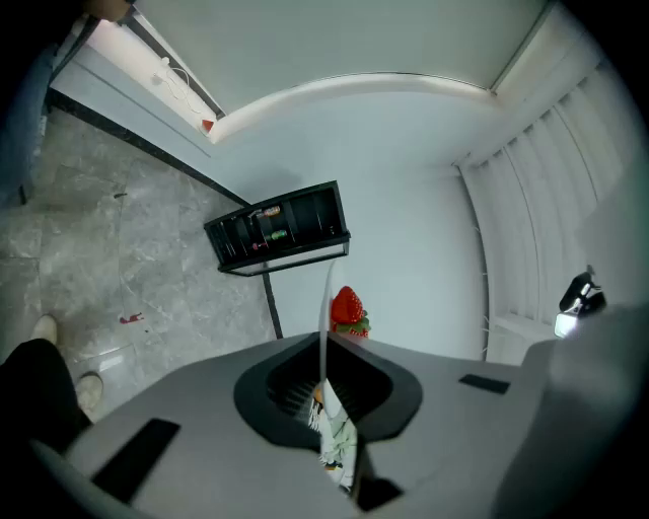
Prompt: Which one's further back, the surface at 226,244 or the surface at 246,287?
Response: the surface at 246,287

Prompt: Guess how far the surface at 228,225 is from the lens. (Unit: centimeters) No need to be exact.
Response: 113 cm

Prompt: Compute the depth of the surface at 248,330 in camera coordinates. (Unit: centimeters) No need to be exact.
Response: 128 cm

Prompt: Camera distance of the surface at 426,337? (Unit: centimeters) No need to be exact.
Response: 143 cm

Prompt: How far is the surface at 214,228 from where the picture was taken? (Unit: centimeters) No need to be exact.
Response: 107 cm

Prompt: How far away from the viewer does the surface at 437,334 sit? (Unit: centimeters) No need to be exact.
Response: 142 cm

